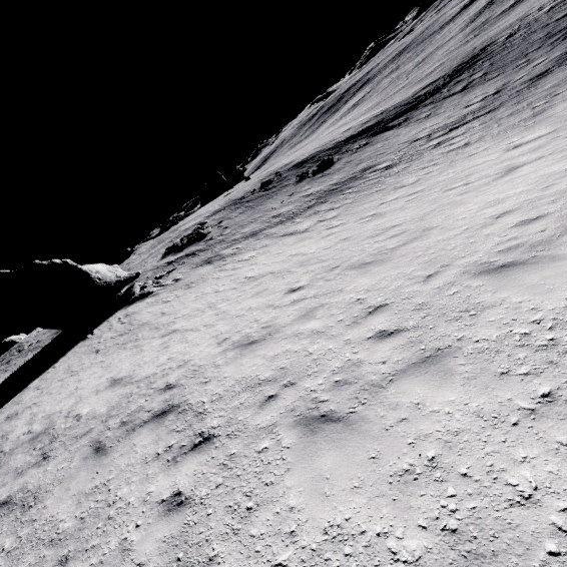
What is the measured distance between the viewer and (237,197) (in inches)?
1632

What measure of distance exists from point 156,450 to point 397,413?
4.67 m

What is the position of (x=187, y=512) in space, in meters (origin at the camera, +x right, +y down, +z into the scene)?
(-1.30, 3.11, 4.41)

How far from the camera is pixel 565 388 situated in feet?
10.8

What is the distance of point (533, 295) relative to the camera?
4.74 metres

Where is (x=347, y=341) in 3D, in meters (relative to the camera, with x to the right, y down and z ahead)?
(1.23, 1.10, 6.22)

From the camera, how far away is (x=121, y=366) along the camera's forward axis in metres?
12.2

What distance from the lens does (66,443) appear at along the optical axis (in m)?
8.53

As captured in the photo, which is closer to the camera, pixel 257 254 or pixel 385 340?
pixel 385 340

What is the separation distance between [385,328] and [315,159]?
3584cm

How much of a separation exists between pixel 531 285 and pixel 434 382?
2346 mm

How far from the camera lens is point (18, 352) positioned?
27.2 meters

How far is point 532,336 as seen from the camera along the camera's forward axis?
13.4ft

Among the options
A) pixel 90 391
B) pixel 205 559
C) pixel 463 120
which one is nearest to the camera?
pixel 205 559

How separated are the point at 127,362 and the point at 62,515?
6867 mm

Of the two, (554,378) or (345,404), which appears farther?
(345,404)

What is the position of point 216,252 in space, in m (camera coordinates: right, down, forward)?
(-4.95, -2.30, 23.75)

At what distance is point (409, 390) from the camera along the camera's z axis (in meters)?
4.33

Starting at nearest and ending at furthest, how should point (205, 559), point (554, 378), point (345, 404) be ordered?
point (554, 378) < point (205, 559) < point (345, 404)

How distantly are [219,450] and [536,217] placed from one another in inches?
305

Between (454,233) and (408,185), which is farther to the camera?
(408,185)

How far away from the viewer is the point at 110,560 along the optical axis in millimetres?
4366

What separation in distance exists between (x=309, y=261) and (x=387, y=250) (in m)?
3.76
